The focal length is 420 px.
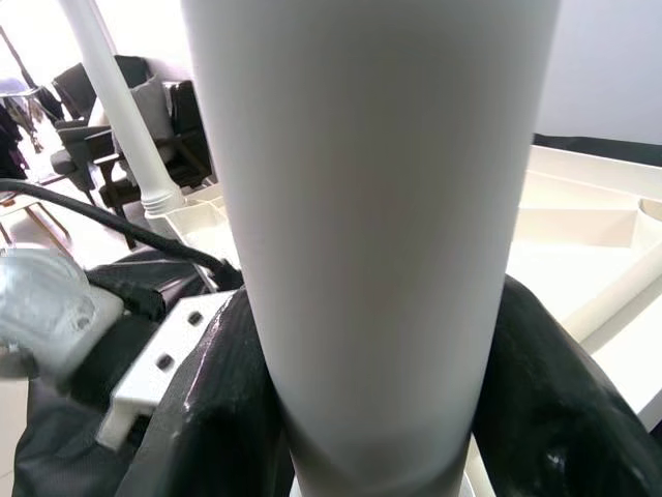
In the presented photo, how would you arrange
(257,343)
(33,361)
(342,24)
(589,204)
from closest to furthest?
(342,24), (257,343), (33,361), (589,204)

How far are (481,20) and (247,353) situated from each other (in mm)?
51

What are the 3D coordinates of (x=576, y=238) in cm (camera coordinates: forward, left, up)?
(29.1, -17.2, 0.3)

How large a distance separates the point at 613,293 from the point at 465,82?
226 millimetres

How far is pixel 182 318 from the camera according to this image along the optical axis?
0.177m

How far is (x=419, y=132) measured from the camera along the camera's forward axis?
4.8 cm

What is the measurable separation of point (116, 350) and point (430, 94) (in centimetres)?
17.8

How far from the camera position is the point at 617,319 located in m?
0.214

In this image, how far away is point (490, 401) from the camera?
0.062 m

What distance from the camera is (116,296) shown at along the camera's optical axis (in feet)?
0.639

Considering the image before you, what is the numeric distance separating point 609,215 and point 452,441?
0.281 metres

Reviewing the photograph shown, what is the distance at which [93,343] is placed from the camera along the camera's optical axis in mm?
180

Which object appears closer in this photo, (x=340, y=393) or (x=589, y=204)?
(x=340, y=393)

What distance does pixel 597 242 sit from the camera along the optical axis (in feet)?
0.933

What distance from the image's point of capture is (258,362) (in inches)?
2.39

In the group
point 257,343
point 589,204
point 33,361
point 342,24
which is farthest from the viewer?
point 589,204

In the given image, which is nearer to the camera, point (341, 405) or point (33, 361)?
point (341, 405)

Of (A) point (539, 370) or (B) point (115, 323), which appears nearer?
(A) point (539, 370)

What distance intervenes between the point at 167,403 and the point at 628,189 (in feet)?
1.152

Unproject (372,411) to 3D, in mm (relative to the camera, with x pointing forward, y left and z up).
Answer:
(56, -6, -23)

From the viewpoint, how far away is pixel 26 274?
0.184 m

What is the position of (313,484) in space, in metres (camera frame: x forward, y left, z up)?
(0.068, 0.003, -0.040)

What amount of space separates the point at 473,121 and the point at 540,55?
11 millimetres
